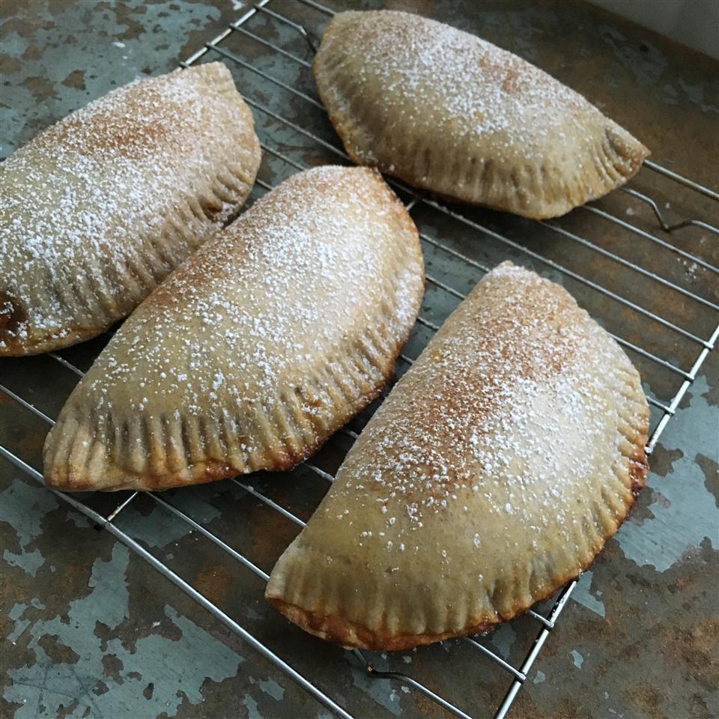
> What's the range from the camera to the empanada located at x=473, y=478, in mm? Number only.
418
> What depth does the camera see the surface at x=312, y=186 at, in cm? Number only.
50.2
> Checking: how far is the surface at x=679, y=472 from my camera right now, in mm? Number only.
479
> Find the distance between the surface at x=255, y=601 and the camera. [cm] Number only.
43.3
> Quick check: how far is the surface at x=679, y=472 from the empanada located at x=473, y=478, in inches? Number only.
4.0
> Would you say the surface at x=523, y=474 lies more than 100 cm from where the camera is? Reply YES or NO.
NO
